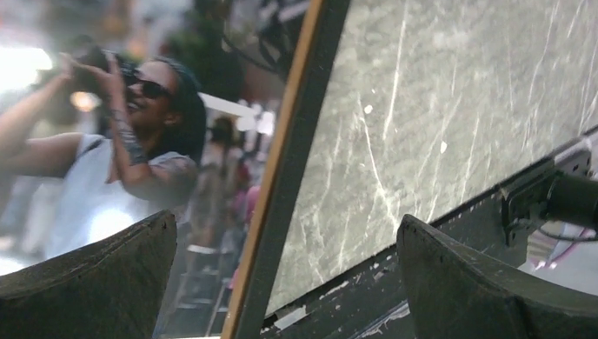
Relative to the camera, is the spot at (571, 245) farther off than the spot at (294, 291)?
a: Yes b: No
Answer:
a: Yes
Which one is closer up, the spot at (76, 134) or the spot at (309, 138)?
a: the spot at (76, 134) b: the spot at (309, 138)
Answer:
a: the spot at (76, 134)
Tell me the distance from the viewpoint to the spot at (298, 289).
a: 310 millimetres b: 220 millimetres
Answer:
a: 310 millimetres
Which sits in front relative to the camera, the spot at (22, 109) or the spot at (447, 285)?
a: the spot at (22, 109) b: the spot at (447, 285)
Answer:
b: the spot at (447, 285)
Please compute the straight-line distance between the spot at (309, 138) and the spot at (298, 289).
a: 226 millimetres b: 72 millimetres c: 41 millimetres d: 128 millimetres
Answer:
d: 128 millimetres
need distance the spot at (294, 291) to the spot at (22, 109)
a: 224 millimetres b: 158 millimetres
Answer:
a: 224 millimetres
